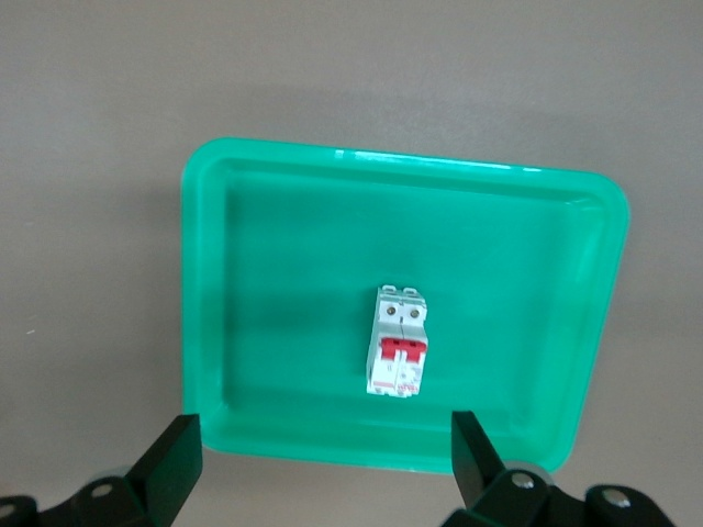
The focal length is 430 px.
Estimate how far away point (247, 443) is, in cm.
36.7
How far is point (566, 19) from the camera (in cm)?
30.2
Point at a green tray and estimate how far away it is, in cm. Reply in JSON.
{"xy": [297, 230], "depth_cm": 34.5}
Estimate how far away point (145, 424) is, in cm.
39.1
